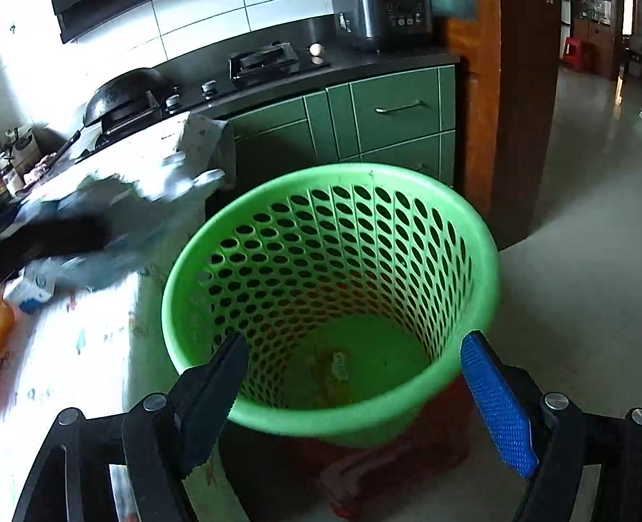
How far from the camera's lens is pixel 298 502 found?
28.32 inches

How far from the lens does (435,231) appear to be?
306 millimetres

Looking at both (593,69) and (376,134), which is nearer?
(376,134)

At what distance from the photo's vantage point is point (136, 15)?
2.665 ft

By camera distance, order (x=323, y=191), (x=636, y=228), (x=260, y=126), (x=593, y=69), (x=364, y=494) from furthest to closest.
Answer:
(x=593, y=69), (x=636, y=228), (x=260, y=126), (x=364, y=494), (x=323, y=191)

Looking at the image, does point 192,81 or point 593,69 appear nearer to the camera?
point 192,81

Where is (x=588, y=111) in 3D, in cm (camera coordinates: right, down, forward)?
(238.1, -134.4, 203.0)

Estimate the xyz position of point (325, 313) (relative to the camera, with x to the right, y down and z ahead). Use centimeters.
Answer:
(0.5, 7.4, 46.7)

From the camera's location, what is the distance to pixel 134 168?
0.47 m

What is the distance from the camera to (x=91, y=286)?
260 mm

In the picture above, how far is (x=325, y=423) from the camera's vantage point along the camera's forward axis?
16.4 cm

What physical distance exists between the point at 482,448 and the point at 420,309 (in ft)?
2.10

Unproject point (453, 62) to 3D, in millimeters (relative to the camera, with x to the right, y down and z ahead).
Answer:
(364, -560, 762)

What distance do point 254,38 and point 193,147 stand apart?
0.76 m

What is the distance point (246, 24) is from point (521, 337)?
4.778 ft

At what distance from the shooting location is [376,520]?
0.65 m

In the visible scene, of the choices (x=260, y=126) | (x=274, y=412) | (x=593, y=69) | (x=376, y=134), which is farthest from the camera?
(x=593, y=69)

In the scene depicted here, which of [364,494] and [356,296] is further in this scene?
[364,494]

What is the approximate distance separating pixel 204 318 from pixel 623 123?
3.41 metres

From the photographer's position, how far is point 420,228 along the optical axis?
328mm

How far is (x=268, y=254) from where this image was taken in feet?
1.23

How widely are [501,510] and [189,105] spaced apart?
1.33 meters

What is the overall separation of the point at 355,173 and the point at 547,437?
313 millimetres
